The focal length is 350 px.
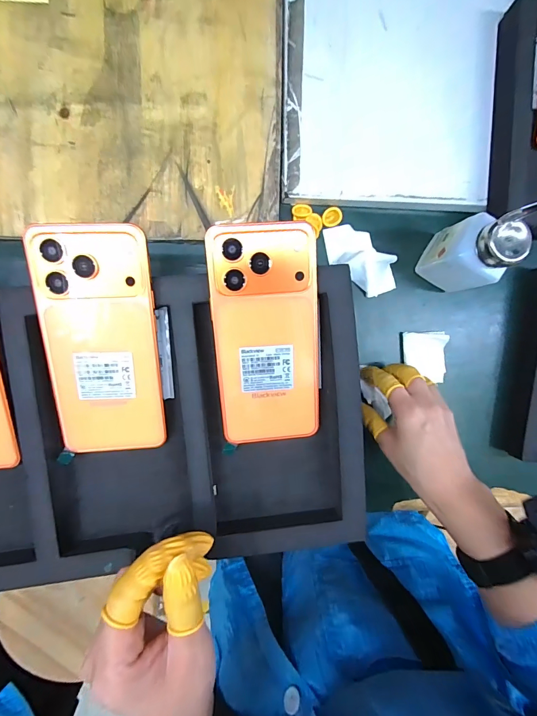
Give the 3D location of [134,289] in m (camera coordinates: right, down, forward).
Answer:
(-0.092, -0.047, 0.239)

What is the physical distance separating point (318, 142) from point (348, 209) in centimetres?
7.4

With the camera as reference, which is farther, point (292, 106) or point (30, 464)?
point (292, 106)

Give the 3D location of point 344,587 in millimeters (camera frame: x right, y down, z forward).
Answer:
(93, 283, 427)

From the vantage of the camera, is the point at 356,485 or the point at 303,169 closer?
the point at 356,485

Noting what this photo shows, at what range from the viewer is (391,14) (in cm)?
36.1

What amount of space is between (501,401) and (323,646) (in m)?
0.351

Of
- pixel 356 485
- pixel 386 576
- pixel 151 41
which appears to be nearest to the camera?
pixel 356 485

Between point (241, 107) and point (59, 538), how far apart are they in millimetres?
428

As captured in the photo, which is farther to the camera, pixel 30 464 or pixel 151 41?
pixel 151 41

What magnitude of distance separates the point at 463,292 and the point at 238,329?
31.3cm

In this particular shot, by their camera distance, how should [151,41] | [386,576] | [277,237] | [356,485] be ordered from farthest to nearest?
1. [386,576]
2. [151,41]
3. [356,485]
4. [277,237]

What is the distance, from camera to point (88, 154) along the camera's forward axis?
35.5 cm

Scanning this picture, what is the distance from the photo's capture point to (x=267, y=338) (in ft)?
0.851

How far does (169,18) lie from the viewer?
35.4 centimetres

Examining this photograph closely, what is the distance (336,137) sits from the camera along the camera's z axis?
36.9cm

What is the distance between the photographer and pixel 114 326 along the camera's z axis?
0.245 m

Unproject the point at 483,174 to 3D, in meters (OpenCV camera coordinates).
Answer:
(0.241, -0.205, 0.389)

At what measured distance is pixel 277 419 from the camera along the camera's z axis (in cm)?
27.8

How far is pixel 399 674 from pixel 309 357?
11.97 inches

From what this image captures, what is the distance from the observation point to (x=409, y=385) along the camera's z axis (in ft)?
1.160

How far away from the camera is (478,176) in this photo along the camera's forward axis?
39.0 centimetres

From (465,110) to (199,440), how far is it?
44.4 centimetres
